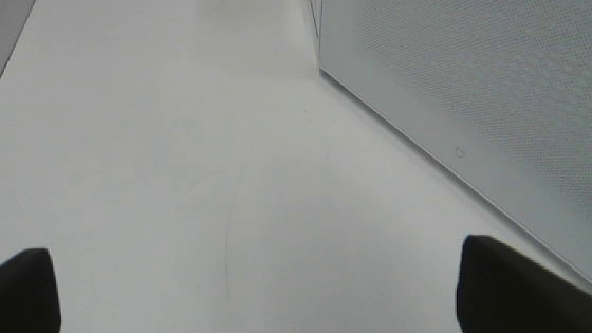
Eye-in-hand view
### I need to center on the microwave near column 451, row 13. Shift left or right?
Right

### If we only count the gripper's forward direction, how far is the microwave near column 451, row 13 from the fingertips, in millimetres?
252 millimetres

